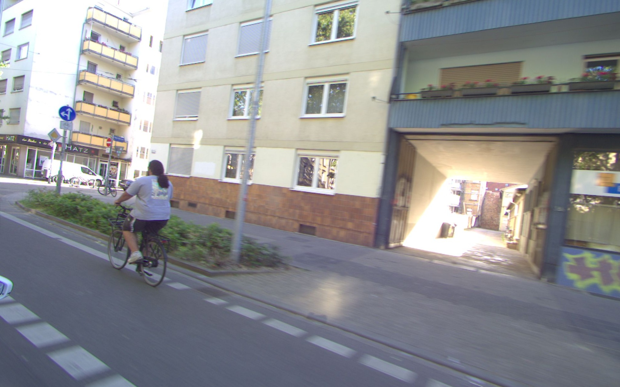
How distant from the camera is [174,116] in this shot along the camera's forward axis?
54.7 feet

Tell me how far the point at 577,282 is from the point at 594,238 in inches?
47.6

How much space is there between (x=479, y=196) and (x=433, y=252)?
56781 mm

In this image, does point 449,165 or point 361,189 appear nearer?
point 361,189

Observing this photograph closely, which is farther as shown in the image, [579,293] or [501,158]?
[501,158]

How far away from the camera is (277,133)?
13069mm

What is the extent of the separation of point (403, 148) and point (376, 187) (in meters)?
1.63

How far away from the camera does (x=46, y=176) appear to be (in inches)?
959

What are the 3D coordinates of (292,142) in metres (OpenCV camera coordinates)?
(-0.75, -2.29, 12.66)

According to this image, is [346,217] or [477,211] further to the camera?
[477,211]

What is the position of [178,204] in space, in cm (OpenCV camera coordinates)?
(-208, 4, 498)

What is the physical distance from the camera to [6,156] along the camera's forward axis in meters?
28.4

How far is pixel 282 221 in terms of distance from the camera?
12703mm

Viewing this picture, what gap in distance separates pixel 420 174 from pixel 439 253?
3.63 meters

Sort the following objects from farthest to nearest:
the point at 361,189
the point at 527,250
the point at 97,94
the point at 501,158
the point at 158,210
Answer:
the point at 97,94 → the point at 527,250 → the point at 501,158 → the point at 361,189 → the point at 158,210

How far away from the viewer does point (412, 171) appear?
1210cm

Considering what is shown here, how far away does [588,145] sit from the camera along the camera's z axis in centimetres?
810

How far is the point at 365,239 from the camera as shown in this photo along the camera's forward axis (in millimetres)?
10895

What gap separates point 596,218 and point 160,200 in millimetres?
10238

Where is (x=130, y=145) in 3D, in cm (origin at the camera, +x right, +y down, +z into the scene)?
(-1806, -546, 3183)

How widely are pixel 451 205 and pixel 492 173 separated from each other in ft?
138

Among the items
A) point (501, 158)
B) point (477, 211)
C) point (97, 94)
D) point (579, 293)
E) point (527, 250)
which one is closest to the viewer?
point (579, 293)

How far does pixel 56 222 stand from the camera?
9.31m
